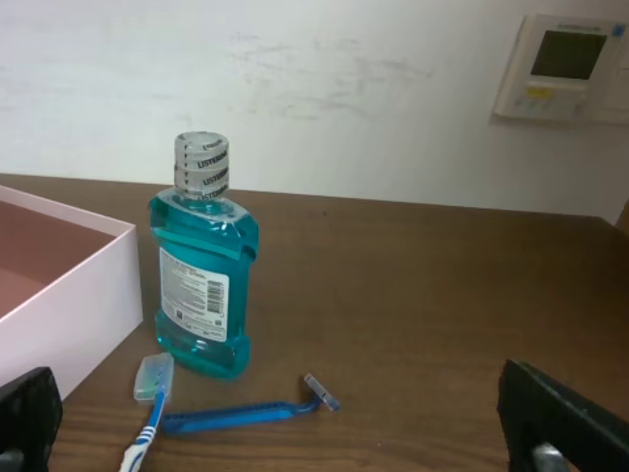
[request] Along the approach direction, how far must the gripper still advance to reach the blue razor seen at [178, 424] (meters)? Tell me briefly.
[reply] Something like 0.123 metres.
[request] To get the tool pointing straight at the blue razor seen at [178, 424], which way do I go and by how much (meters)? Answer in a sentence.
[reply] 0.055 metres to the left and 0.151 metres down should do it.
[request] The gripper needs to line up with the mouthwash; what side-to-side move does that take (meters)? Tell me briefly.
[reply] 0.036 metres to the left, more or less.
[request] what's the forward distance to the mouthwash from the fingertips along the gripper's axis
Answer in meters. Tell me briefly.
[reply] 0.160 metres more.
